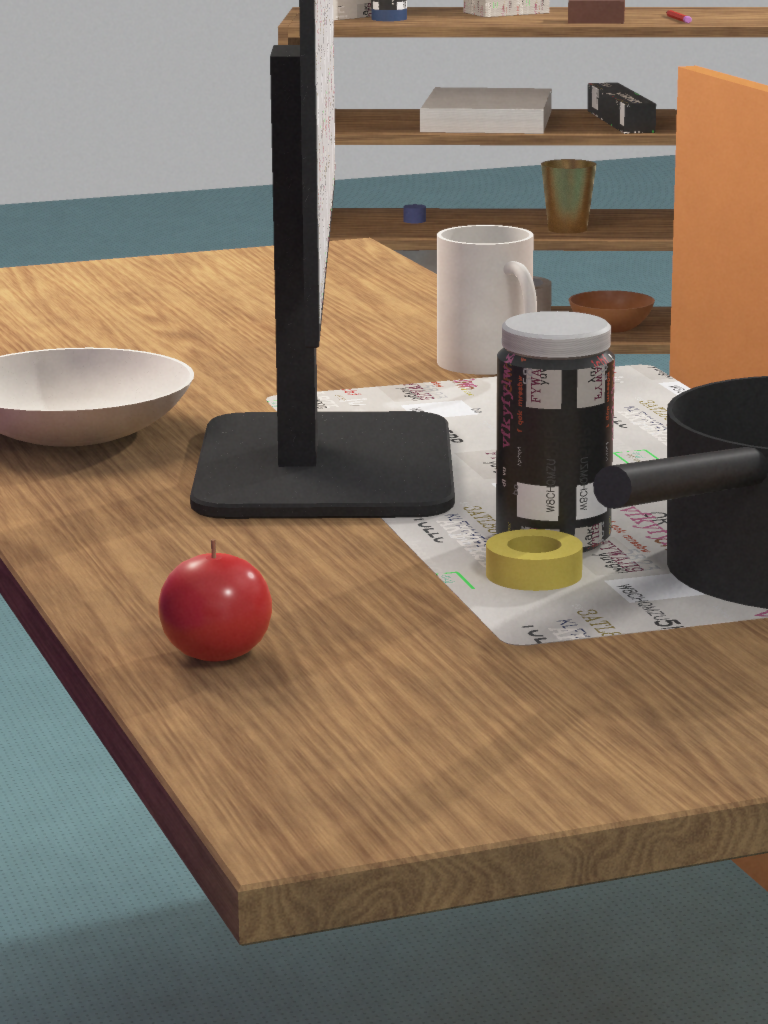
the depth at the monitor seen at (339, 444)?
Estimated at 1.73m.
Is the jar seen at (554, 424) more distant from the camera than 0.7m?
yes
The spot at (265, 616) or the mug seen at (480, 292): which one is farther away from the camera?
The mug seen at (480, 292) sits farther back.
Which one is deeper in the image, the spot at (757, 509) or the spot at (469, 232)?
That's the spot at (469, 232).
Which of the spot at (660, 433) and the spot at (39, 581) is at the front, depth-wise?
The spot at (39, 581) is closer.
